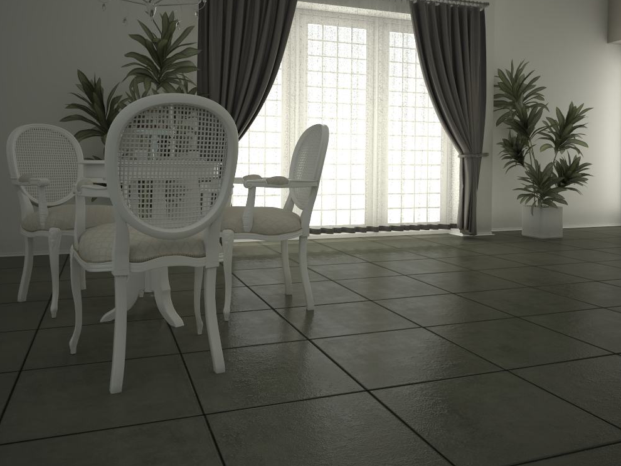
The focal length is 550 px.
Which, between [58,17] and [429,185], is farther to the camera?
[429,185]

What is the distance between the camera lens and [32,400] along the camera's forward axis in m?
1.96

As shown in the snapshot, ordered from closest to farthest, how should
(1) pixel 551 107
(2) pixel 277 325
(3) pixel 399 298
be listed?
(2) pixel 277 325 < (3) pixel 399 298 < (1) pixel 551 107

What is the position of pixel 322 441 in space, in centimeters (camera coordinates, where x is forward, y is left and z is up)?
(169, -3, -61)

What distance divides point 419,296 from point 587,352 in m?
1.16

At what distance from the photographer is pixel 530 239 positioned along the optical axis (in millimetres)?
6207

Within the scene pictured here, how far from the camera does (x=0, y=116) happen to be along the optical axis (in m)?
4.71

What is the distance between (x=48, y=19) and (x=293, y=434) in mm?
4515

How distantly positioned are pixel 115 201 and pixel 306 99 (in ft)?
12.8

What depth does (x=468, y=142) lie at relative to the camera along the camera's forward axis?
19.7 feet

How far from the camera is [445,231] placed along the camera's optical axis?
670 centimetres

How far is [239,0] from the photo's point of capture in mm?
5042

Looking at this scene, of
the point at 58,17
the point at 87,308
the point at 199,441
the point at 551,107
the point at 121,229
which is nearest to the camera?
the point at 199,441

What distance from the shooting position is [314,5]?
18.2 feet

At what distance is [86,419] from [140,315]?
4.02ft

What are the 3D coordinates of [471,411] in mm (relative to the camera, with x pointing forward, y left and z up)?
(1900, -532, -588)

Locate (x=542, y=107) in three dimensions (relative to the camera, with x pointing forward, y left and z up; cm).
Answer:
(604, -258, 139)

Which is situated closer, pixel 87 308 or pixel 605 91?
pixel 87 308

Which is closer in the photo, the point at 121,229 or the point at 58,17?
the point at 121,229

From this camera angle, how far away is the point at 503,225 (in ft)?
23.2

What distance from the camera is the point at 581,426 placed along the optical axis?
1.80 m

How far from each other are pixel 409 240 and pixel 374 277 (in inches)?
83.0

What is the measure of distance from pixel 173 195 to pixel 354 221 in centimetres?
191
